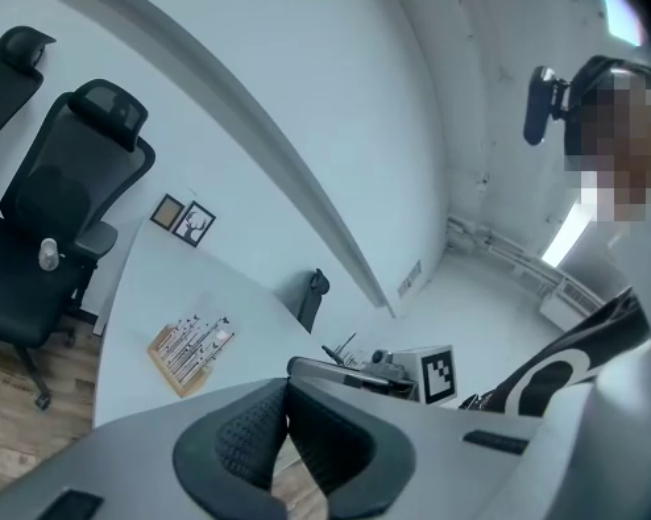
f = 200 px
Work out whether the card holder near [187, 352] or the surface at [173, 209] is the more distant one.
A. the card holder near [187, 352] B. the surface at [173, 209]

B

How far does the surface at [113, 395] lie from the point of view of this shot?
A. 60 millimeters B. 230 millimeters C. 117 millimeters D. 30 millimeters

C

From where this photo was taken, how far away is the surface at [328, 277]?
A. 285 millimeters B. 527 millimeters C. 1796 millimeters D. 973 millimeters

C

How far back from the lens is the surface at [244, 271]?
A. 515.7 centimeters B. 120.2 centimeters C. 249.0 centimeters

B

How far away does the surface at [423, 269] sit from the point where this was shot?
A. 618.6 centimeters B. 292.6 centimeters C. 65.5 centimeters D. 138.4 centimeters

B

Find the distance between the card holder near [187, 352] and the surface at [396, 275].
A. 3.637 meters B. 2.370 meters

B

